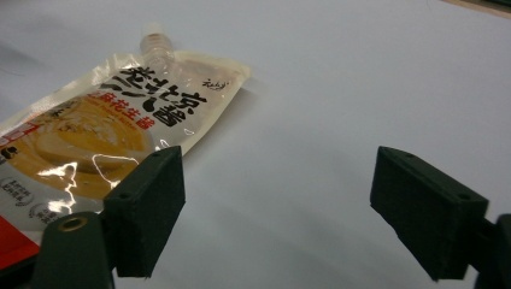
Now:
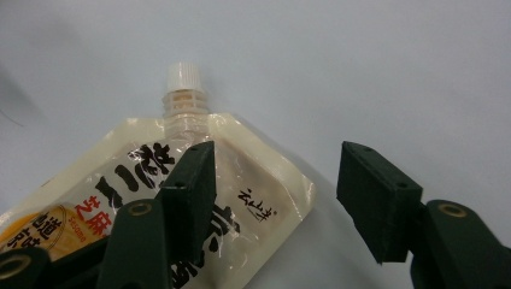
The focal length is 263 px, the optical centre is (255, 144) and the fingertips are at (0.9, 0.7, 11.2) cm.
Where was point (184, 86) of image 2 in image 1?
[156, 32]
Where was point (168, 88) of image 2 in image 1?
[143, 35]
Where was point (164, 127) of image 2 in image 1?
[143, 59]
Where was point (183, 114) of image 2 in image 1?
[158, 48]
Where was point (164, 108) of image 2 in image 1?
[141, 48]
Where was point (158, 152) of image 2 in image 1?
[141, 70]
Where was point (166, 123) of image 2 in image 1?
[144, 57]
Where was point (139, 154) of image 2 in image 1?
[127, 73]
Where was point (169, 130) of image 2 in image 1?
[147, 59]
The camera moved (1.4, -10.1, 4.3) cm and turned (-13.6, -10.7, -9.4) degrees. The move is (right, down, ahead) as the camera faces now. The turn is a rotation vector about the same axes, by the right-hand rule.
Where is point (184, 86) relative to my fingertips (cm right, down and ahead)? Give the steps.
In image 1: (156, 32)
Lens distortion: small
Corrected for the turn = (156, 32) rotated by (13.6, 10.7, 9.4) degrees = (225, -57)
Parallax in y = -57 - 86 = -143 px
Pixels from centre = -57 - 144 = -201 px
Depth = (focal length · move down - pixels from centre · move ahead) / parallax = (263 · (-10.1) - (-201) · 4.3) / (-143) = (-2656.3 - (-864.3)) / (-143) = -1792 / (-143) = 12.5 cm
Right of the camera = (x - centre x) · depth / focal length = (184 - 255) · 12.5 / 263 = -3.4 cm
Down from the camera = (y - centre y) · depth / focal length = (86 - 144) · 12.5 / 263 = -2.8 cm
Offset = (right, down, depth) - fingertips = (-3.4, -2.8, 12.5) - (0.9, 0.7, 11.2) = (-4.3, -3.5, 1.3) cm
Is that point where the fingertips would close? no
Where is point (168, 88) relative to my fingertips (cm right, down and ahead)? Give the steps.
In image 1: (143, 35)
Lens distortion: small
Corrected for the turn = (143, 35) rotated by (13.6, 10.7, 9.4) degrees = (211, -54)
Parallax in y = -54 - 88 = -142 px
Pixels from centre = -54 - 144 = -198 px
Depth = (focal length · move down - pixels from centre · move ahead) / parallax = (263 · (-10.1) - (-198) · 4.3) / (-142) = (-2656.3 - (-851.4)) / (-142) = -1804.9 / (-142) = 12.7 cm
Right of the camera = (x - centre x) · depth / focal length = (168 - 255) · 12.7 / 263 = -4.2 cm
Down from the camera = (y - centre y) · depth / focal length = (88 - 144) · 12.7 / 263 = -2.7 cm
Offset = (right, down, depth) - fingertips = (-4.2, -2.7, 12.7) - (0.9, 0.7, 11.2) = (-5.1, -3.4, 1.5) cm
Is that point where the fingertips would close? no
